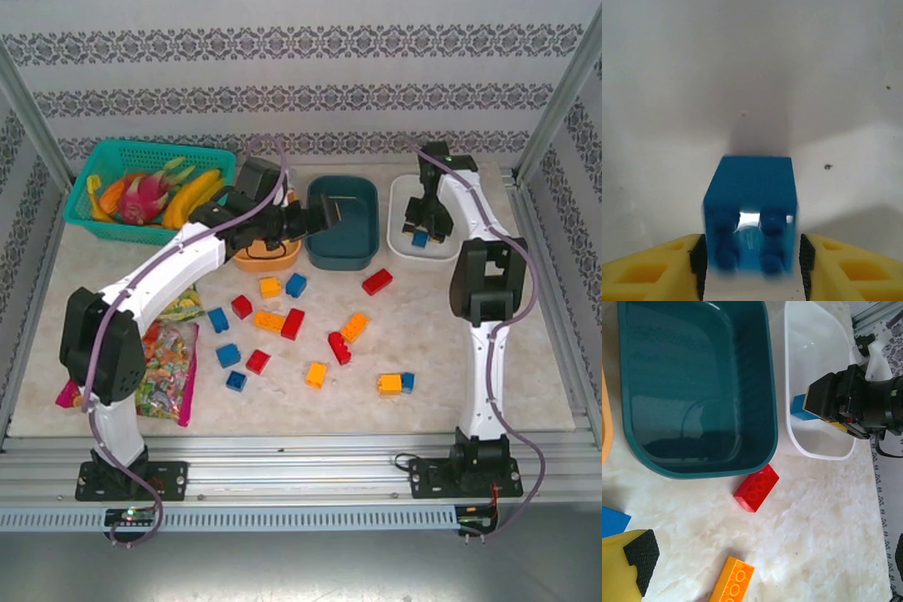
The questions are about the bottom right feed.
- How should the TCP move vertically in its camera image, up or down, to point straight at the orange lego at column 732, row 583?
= down
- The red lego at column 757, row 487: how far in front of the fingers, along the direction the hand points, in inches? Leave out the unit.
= 8.1
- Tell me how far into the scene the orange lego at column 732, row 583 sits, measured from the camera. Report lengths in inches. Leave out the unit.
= 11.4
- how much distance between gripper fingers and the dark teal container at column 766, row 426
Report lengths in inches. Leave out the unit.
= 8.8
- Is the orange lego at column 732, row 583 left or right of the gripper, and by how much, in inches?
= left 2.1
